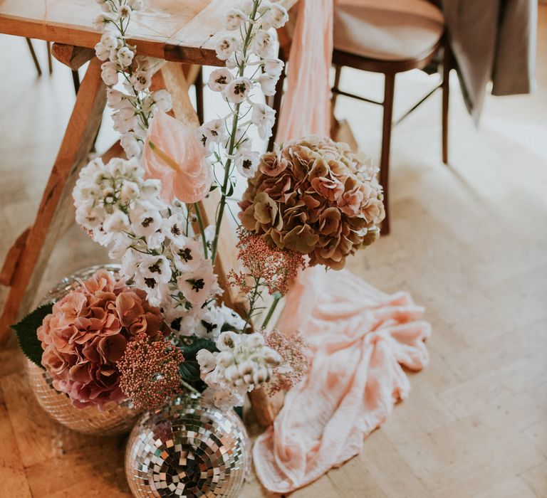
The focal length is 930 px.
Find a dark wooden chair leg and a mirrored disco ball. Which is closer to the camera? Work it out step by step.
Dark wooden chair leg: at (387, 145), depth ~ 202.3 cm
Mirrored disco ball: at (60, 400), depth ~ 152.8 cm
Compare the depths: 152.8 < 202.3
Closer to the camera: mirrored disco ball
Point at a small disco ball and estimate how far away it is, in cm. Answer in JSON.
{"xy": [188, 451], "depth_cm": 141.9}
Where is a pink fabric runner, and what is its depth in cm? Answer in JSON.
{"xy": [339, 374], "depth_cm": 176.5}
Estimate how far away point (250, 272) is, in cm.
132.9
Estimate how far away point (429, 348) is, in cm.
186.1
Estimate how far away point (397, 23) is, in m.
1.99
